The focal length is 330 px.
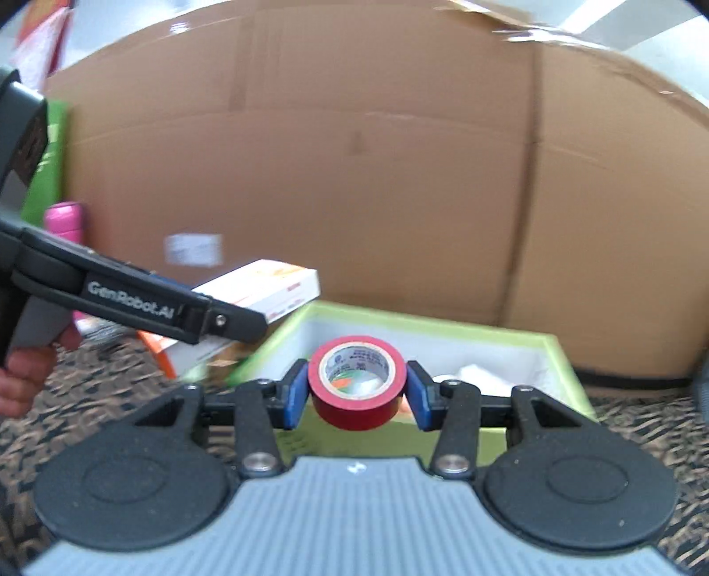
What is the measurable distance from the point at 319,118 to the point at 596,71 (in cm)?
34.1

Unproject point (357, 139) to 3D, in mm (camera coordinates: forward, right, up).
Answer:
(329, 3, 159)

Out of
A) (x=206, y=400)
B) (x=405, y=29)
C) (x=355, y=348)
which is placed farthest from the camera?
(x=405, y=29)

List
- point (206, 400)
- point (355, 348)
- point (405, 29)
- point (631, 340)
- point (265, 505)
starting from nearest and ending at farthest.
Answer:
1. point (265, 505)
2. point (206, 400)
3. point (355, 348)
4. point (405, 29)
5. point (631, 340)

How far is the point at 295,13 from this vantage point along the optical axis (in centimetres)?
28.0

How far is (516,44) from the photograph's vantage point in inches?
10.16

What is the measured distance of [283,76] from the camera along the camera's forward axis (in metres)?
0.312

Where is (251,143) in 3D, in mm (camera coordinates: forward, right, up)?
(344, -120, 166)

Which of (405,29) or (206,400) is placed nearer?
(206,400)

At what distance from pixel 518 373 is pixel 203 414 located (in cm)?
35.4

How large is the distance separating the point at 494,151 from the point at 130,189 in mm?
482

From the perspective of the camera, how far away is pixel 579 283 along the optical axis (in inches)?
13.31

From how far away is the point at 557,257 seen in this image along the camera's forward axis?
1.095 ft

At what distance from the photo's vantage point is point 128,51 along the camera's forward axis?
31.2cm

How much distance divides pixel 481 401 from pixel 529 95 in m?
0.349

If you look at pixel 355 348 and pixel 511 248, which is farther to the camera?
pixel 511 248

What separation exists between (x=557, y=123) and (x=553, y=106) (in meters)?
0.021

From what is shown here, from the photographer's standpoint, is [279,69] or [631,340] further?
[631,340]

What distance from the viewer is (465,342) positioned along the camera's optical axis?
34.7 cm

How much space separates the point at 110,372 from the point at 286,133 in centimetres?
36.7

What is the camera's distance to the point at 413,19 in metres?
0.269

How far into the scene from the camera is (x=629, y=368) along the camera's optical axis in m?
0.365

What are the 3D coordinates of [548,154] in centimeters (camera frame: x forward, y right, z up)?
(29.7, 21.4, 14.7)
